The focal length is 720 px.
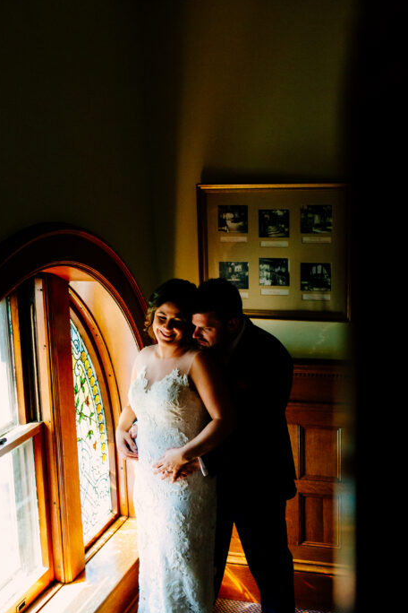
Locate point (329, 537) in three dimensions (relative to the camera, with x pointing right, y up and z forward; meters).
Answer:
(0.64, -1.17, 3.63)

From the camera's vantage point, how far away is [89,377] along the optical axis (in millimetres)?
3492

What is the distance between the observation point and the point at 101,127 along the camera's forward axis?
9.97ft

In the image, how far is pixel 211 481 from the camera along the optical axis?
2796 millimetres

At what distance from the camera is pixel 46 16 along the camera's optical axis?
8.19 feet

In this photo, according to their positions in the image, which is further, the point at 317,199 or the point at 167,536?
the point at 317,199

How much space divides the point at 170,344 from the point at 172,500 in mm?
602

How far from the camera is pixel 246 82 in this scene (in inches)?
141

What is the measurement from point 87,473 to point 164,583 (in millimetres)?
850

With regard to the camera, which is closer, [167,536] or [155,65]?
[167,536]

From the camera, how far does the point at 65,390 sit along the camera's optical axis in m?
3.00

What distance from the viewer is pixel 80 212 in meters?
2.80

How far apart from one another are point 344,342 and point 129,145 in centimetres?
331

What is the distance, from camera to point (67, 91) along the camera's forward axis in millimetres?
2688

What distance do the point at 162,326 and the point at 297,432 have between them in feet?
3.91

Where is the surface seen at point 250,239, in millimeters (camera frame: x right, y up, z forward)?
(239, 340, 3703)

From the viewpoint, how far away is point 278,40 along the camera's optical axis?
3520mm

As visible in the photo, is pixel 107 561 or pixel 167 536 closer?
pixel 167 536

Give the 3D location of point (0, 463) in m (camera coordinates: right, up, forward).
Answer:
(-0.77, -0.59, 2.66)

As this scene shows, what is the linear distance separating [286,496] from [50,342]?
1187 mm

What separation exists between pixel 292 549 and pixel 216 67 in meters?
2.45
